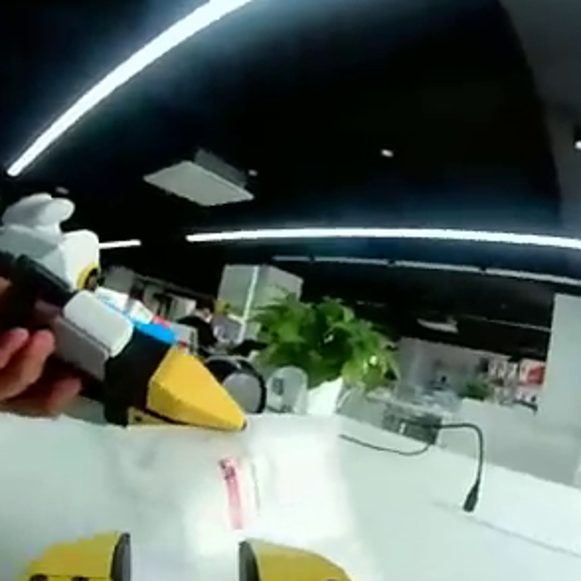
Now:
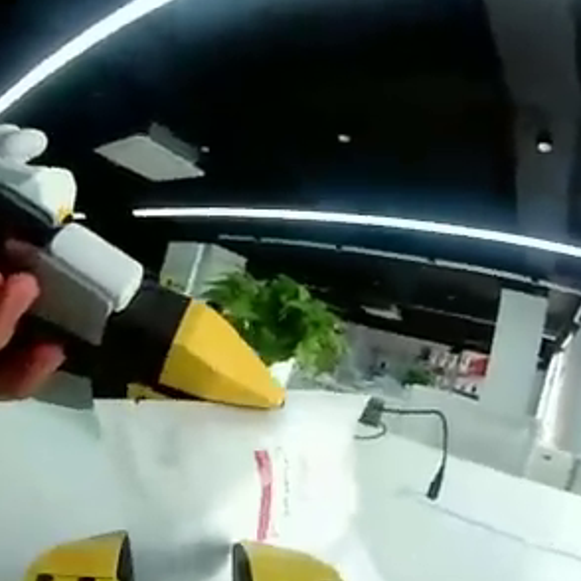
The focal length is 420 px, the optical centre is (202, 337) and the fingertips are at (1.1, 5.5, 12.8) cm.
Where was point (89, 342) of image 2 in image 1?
[97, 378]
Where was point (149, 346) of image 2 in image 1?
[134, 384]
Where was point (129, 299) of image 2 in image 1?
[121, 348]
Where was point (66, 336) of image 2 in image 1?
[81, 373]
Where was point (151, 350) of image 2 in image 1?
[136, 386]
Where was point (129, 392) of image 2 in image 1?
[129, 415]
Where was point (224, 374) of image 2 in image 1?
[192, 404]
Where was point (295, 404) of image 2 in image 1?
[260, 426]
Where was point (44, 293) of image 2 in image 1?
[59, 344]
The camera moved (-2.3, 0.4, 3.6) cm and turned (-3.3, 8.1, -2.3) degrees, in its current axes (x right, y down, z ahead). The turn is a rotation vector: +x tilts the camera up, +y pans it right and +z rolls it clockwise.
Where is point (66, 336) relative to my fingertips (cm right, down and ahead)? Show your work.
Match in image 1: (81, 373)
Lens distortion: too large to triangulate
Depth by eye: about 14.3 cm
Right of the camera: about -4.8 cm
Down from the camera: about 0.0 cm
From the fingertips = (right, down, depth) - fingertips = (-4.8, 0.0, 14.3) - (1.1, 5.5, 12.8) = (-5.9, -5.5, 1.5) cm
Would the fingertips close on that exact spot? no
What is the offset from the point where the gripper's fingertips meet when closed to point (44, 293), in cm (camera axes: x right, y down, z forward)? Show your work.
Match in image 1: (59, 344)
Lens distortion: too large to triangulate
Depth by eye: about 13.5 cm
Right of the camera: about -5.4 cm
Down from the camera: about -1.5 cm
From the fingertips = (right, down, depth) - fingertips = (-5.4, -1.5, 13.5) - (1.1, 5.5, 12.8) = (-6.5, -7.0, 0.7) cm
Would the fingertips close on that exact spot? no
